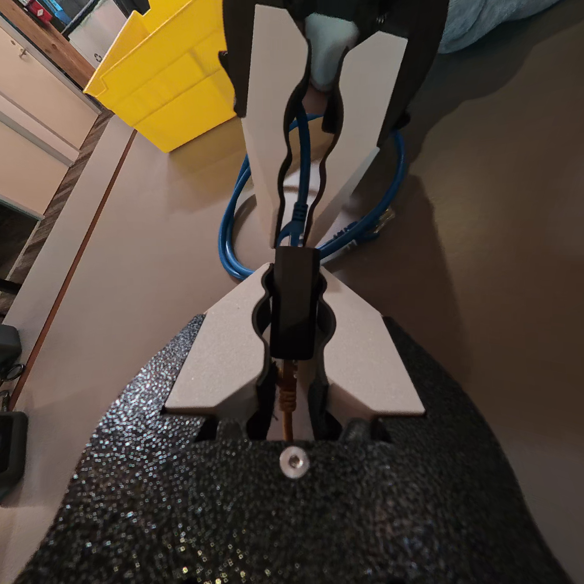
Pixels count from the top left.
distance from camera to the small black switch near x=293, y=303? Give it in centimeters. Digits only. 11.0
what is distance between the yellow bin near x=164, y=88 and the small black switch near x=293, y=303
Give it in centimeters. Digits only. 33.5
i need the depth for the yellow bin near x=164, y=88
Give it in centimeters. Digits only. 28.6
Could you estimate how far the beige table near x=142, y=284 is from the camera? Give it in centimeters. Digits only. 26.7
